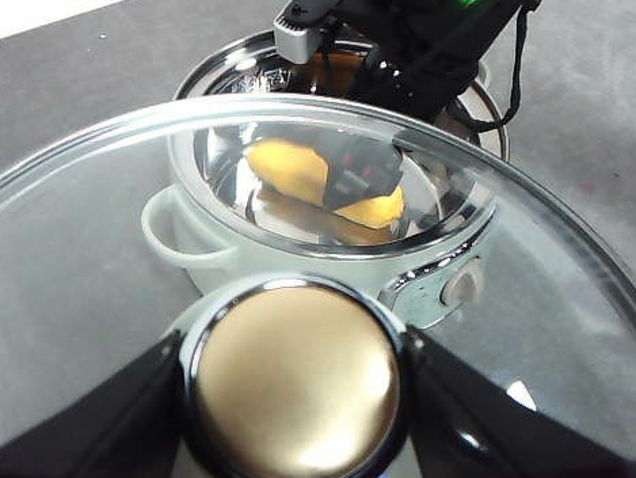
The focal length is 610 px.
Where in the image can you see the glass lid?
[54,265]

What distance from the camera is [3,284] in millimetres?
477

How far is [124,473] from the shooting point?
0.296 feet

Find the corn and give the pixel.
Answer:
(290, 169)

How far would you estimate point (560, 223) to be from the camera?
0.206m

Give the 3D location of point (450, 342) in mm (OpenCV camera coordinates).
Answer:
(102, 80, 481)

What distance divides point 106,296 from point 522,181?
0.361m

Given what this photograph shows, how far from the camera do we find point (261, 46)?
1.564ft

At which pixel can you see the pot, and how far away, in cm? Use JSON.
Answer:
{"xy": [204, 243], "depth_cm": 33.6}

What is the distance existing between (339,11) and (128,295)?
0.273 meters

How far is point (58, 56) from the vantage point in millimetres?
676

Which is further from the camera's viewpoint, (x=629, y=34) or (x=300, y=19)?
(x=629, y=34)

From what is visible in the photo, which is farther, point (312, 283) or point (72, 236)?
point (72, 236)

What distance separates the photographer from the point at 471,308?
490 millimetres

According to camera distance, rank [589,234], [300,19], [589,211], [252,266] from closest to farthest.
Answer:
1. [589,234]
2. [252,266]
3. [300,19]
4. [589,211]

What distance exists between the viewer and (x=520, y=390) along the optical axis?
45.4 cm

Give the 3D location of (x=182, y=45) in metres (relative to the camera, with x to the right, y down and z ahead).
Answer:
(-0.156, -0.222, 0.698)

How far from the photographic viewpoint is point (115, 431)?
8.8 cm

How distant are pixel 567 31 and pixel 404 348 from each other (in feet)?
2.431

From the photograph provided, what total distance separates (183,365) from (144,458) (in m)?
0.020
